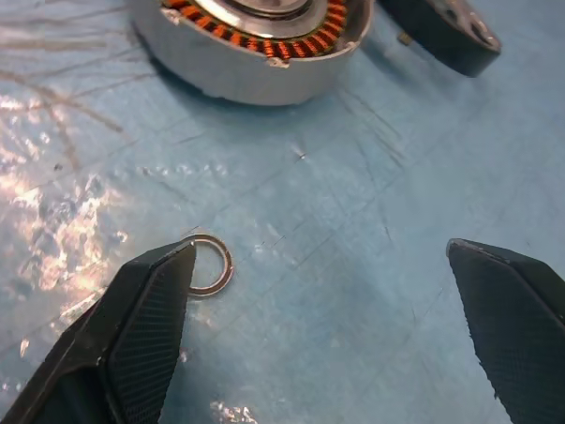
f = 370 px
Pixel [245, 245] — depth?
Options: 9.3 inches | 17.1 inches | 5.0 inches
5.0 inches
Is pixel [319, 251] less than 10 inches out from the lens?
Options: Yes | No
Yes
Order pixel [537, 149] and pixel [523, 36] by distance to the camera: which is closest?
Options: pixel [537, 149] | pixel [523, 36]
pixel [537, 149]
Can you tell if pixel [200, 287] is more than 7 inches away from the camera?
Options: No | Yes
No
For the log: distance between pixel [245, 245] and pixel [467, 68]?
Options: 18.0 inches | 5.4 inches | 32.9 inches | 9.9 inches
5.4 inches
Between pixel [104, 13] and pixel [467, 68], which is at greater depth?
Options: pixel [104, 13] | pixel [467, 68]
pixel [467, 68]
